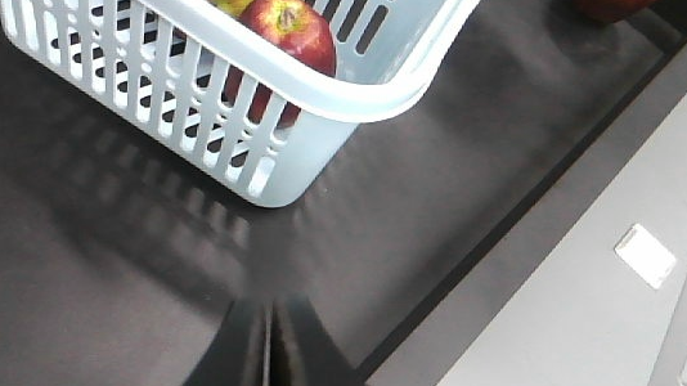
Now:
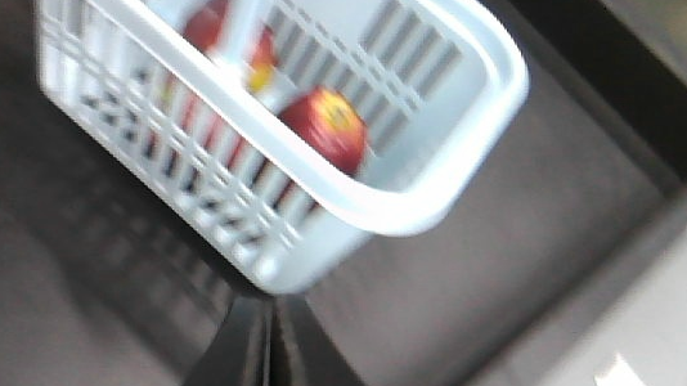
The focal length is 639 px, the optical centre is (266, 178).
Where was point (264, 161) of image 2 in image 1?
[235, 72]
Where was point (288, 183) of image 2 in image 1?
[264, 91]
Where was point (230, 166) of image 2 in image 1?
[206, 85]
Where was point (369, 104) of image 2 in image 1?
[347, 1]
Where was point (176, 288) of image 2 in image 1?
[172, 217]
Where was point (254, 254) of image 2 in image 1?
[242, 170]
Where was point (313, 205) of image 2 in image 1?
[294, 110]
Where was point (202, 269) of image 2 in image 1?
[194, 194]
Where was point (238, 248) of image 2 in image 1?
[226, 167]
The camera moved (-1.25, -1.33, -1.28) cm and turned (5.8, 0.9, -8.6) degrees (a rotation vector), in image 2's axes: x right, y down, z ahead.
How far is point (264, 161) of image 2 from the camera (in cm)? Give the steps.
Same point in image 1: (235, 72)
Lens distortion: small
Corrected for the turn = (235, 72) rotated by (-5.8, -0.9, 8.6) degrees = (237, 133)
Shift in y = 133 - 161 = -28 px
Pixels from centre = 133 - 178 = -45 px
Depth = (focal length × move down - pixels from centre × move ahead) / shift = (639 × (-1.33) - (-45) × (-1.28)) / (-28) = (-849.87 - 57.6) / (-28) = -907.47 / (-28) = 32.4 cm
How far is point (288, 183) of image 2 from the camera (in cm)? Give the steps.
Same point in image 1: (264, 91)
Lens distortion: small
Corrected for the turn = (264, 91) rotated by (-5.8, -0.9, 8.6) degrees = (262, 156)
Shift in y = 156 - 183 = -27 px
Pixels from centre = 156 - 178 = -22 px
Depth = (focal length × move down - pixels from centre × move ahead) / shift = (639 × (-1.33) - (-22) × (-1.28)) / (-27) = (-849.87 - 28.16) / (-27) = -878.03 / (-27) = 32.5 cm
